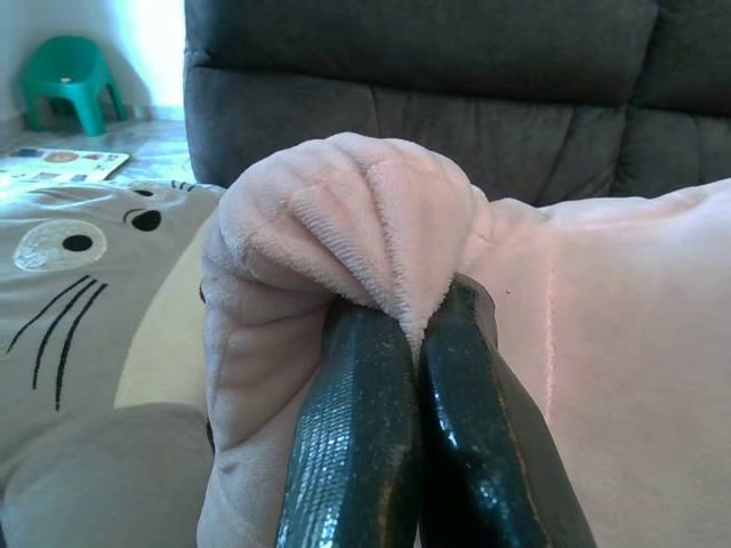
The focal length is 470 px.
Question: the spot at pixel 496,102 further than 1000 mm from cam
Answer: No

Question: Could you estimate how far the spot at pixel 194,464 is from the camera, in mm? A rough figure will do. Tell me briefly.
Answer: 261 mm, roughly.

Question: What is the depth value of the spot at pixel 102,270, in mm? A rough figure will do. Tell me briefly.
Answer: Maybe 337 mm.

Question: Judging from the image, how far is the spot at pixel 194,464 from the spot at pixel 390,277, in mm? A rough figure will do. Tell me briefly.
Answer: Close to 239 mm.

